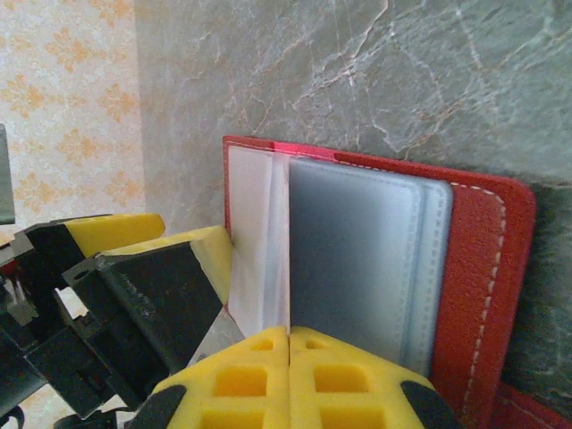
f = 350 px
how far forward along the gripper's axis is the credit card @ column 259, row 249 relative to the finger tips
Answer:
6.3 cm
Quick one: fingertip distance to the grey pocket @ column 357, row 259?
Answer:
2.9 cm
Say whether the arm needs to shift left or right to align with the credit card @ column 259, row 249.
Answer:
left
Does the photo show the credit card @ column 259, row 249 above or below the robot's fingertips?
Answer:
above
